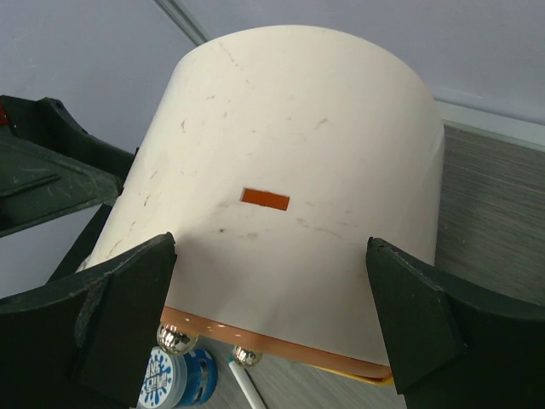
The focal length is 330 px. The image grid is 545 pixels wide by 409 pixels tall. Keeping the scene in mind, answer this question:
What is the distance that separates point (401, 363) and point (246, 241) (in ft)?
0.250

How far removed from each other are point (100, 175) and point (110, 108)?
1.647 feet

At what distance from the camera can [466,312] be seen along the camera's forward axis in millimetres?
73

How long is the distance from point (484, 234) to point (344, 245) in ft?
0.762

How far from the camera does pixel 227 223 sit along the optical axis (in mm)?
152

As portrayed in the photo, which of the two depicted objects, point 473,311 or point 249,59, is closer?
point 473,311

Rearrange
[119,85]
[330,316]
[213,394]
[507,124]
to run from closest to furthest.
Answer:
[330,316] < [507,124] < [213,394] < [119,85]

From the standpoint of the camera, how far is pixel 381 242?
0.136 metres

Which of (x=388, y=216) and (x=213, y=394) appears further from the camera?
(x=213, y=394)

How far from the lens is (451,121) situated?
38.3cm

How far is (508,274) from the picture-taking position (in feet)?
0.953

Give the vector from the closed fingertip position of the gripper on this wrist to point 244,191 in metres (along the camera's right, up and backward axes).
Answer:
(-0.011, 0.024, -0.006)

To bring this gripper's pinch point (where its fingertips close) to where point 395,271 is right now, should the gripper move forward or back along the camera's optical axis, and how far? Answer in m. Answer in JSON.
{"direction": "back", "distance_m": 0.035}

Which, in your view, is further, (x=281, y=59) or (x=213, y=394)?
(x=213, y=394)

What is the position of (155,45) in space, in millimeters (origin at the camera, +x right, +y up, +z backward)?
(-229, 307, -640)

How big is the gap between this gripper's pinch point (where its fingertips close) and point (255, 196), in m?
0.023

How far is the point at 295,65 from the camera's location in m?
0.175

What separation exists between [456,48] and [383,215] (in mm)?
257

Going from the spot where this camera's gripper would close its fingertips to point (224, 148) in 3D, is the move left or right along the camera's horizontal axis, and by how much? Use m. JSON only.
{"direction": "left", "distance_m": 0.022}

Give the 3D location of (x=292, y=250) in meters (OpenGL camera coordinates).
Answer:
(0.008, -0.021, -0.147)

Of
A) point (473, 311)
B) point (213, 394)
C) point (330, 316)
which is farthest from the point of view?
point (213, 394)

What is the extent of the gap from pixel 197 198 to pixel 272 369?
0.923 feet

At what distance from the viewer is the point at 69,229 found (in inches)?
26.50

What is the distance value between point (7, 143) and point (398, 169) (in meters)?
0.225

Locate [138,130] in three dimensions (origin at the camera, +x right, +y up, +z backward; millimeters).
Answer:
(-281, 152, -690)

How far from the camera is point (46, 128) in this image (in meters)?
0.290

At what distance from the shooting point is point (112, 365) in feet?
0.313
